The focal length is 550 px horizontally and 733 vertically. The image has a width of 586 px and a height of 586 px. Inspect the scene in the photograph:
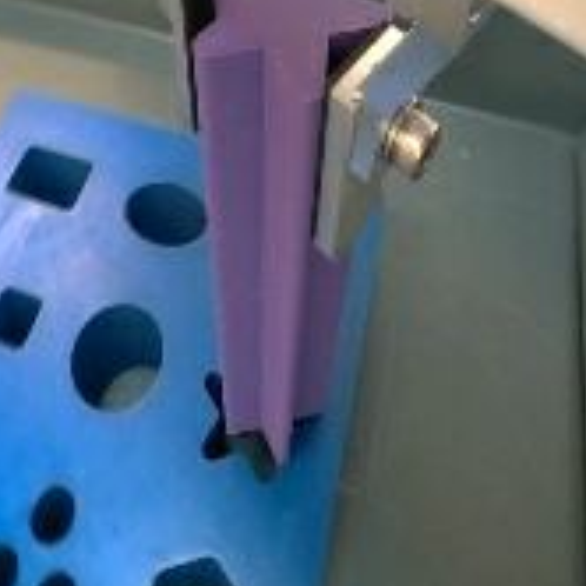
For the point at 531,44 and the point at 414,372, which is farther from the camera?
the point at 531,44

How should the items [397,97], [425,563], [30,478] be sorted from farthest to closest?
[425,563] → [30,478] → [397,97]

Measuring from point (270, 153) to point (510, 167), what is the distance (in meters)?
0.295

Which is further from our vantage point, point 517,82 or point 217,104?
point 517,82

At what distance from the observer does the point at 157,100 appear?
39.5cm

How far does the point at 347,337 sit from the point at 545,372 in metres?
0.127

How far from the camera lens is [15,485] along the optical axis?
0.225 m

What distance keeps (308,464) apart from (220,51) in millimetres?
154

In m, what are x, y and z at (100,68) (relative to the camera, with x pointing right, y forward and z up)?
(-0.147, 0.406, 0.129)

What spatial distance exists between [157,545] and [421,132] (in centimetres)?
17.0

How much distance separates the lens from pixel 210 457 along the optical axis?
0.248 metres

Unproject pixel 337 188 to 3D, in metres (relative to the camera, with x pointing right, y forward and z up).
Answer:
(0.009, 0.121, 0.017)

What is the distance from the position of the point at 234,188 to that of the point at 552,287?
26.4 cm

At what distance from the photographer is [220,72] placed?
0.385 ft

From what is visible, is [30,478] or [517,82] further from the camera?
[517,82]

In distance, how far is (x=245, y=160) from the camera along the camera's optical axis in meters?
0.134

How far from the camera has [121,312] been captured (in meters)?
0.269

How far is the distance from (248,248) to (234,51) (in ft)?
0.160

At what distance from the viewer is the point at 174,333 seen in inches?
10.20

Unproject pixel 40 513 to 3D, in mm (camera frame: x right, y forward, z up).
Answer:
(-107, 226, -70)

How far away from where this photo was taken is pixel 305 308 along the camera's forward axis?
0.531ft

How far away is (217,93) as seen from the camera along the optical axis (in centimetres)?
12.0

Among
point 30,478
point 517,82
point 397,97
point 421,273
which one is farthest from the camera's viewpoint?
point 517,82
